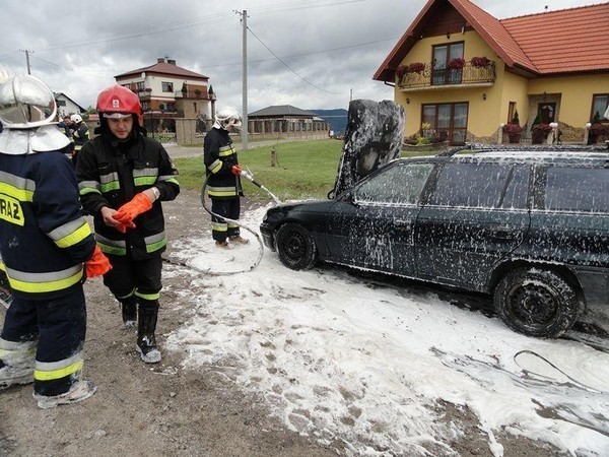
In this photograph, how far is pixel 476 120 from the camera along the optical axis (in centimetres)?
2075

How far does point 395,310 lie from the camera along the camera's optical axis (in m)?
4.15

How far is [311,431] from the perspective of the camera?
2.54 meters

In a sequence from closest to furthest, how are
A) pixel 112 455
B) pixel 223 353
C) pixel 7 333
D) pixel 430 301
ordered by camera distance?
pixel 112 455 → pixel 7 333 → pixel 223 353 → pixel 430 301

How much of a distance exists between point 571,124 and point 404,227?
19.8 m

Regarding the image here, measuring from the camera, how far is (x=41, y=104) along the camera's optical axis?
8.11ft

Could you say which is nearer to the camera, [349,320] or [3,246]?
[3,246]

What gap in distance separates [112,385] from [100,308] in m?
1.44

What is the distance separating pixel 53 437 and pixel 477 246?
3450mm

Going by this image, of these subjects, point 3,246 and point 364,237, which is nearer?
point 3,246

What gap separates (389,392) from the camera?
2.88m

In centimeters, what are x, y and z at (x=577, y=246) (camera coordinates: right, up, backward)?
(218, -14, -340)

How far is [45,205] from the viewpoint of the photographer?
237cm

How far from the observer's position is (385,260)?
14.5 ft

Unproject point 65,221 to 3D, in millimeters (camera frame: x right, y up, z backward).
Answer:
(-1349, 37, -2400)

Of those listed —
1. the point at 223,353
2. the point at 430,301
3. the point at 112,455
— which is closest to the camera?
the point at 112,455

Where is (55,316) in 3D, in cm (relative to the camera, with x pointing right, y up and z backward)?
(-152, -53, -259)

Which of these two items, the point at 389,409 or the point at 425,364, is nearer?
the point at 389,409

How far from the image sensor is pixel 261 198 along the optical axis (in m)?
10.1

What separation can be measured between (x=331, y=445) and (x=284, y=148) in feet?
75.4

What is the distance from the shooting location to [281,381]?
2.99 m

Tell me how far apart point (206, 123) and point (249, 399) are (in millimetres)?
33289

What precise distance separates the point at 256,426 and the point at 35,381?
4.78 ft
